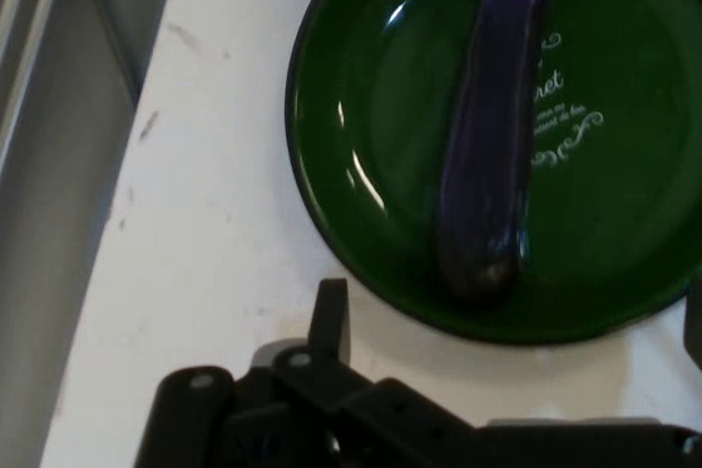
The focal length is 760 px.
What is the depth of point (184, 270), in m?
0.41
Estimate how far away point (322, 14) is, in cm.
38.6
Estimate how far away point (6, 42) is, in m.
0.51
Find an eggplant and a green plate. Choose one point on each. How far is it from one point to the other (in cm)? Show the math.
Eggplant: pixel (480, 228), depth ≈ 33.7 cm
Green plate: pixel (653, 159), depth ≈ 35.6 cm
Offset across the image ≈ 8.9 cm
Depth offset = 35.6 - 33.7 = 1.9 cm
Total distance = √(offset across the image² + depth offset²) = √(8.9² + 1.9²) = 9.1 cm
